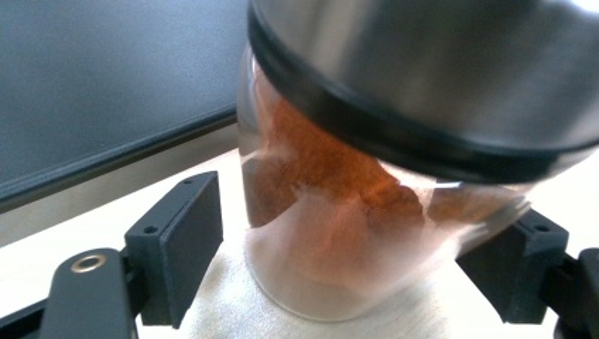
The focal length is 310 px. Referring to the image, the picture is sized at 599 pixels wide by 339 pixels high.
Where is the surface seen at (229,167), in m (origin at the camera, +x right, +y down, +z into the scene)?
(-0.030, -0.001, 0.132)

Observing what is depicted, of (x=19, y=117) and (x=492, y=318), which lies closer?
(x=492, y=318)

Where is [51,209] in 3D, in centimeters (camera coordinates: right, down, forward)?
(-9.1, 1.5, 11.2)

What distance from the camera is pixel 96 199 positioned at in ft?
0.38

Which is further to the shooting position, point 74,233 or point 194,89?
point 194,89

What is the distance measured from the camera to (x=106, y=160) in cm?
12.4

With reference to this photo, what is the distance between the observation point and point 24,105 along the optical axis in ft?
0.44

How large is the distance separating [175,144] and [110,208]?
37 mm

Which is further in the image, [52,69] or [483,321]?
[52,69]

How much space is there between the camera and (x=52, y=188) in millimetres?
114

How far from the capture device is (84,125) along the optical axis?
0.13 m

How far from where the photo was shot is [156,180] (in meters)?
0.12

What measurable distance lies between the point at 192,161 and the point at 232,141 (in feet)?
0.07

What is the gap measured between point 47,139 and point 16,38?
0.08 metres

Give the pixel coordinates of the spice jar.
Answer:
(353, 212)

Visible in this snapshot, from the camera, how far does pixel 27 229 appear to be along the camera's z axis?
10.5 centimetres

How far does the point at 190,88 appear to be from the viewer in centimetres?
15.5

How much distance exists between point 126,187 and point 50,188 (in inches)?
1.03
